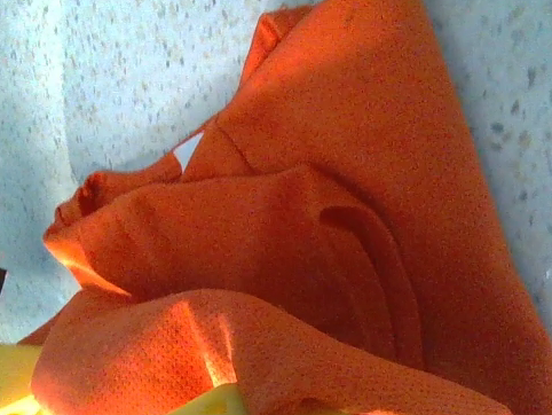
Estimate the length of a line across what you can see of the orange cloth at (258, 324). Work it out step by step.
Real size: about 16.5 cm
Opposite edges: (44, 405), (501, 233)
Size in the image = sqrt((501 - 44)^2 + (405 - 233)^2) = 488 px
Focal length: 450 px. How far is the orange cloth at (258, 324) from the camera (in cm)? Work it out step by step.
Distance = focal length * real size / size in the image = 450 * 16.5 / 488 = 15.2 cm
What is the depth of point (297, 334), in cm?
9.3
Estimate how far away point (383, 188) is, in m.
0.151
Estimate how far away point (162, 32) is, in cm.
19.3
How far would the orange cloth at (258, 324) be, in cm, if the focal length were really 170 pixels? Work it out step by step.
Distance = focal length * real size / size in the image = 170 * 16.5 / 488 = 5.7 cm
